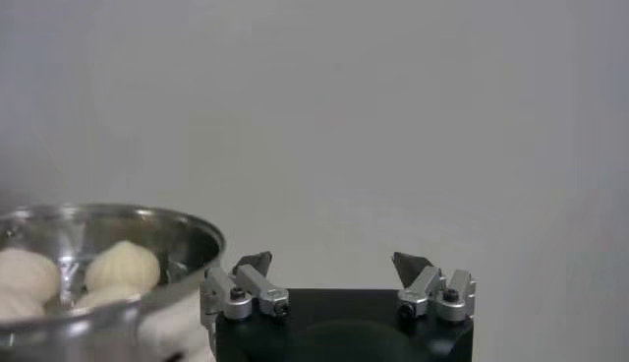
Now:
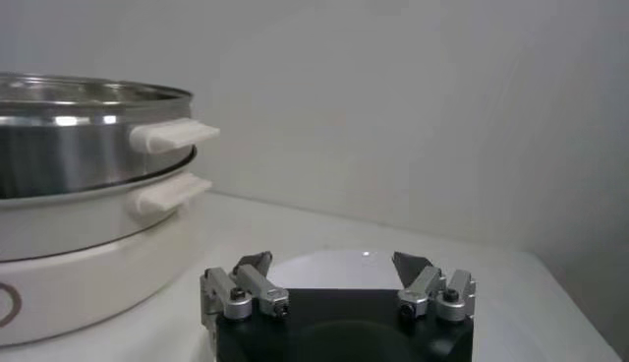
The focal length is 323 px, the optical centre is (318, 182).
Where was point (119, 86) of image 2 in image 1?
[155, 216]
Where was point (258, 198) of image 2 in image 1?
hidden
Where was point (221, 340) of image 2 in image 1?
on the gripper
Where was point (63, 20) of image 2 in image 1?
[123, 133]
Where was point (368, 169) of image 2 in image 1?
hidden
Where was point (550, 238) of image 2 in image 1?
out of view
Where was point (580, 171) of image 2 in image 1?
out of view
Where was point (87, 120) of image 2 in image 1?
[87, 327]
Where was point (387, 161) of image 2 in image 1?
hidden
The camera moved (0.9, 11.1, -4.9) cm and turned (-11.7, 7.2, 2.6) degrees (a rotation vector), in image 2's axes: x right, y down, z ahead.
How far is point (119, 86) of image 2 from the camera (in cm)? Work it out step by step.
In image 1: (155, 216)
Lens distortion: small
Without the rotation = (155, 216) rotated by (11.7, -7.2, -2.6) degrees = (101, 159)
Shift in y = 159 - 86 = 73 px
Pixels from centre = 159 - 182 = -23 px
Depth = (focal length · move down - pixels from centre · move ahead) / shift = (323 · 11.1 - (-23) · (-4.9)) / 73 = (3585.3 - 112.7) / 73 = 3472.6 / 73 = 47.6 cm
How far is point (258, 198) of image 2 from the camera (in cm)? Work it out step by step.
In image 1: hidden, so can't triangulate
Estimated depth ≈ 65.5 cm
